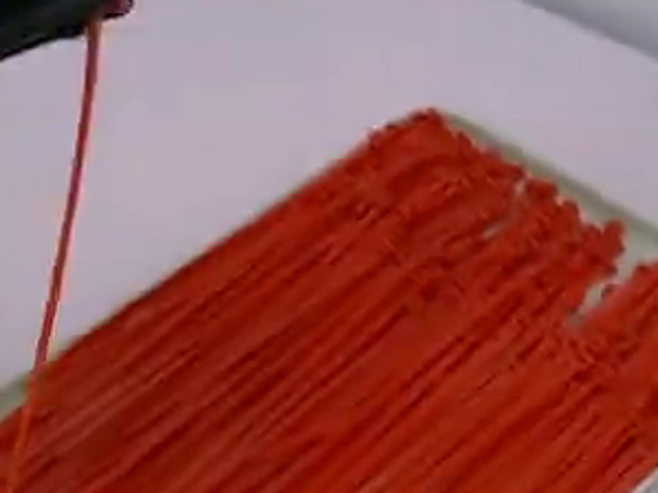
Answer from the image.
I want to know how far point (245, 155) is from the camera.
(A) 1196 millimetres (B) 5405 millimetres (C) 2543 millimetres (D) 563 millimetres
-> D
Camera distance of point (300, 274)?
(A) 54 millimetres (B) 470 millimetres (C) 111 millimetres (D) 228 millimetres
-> B
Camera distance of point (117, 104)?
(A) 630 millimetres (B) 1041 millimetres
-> A
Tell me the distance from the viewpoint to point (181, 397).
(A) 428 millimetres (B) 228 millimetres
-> A
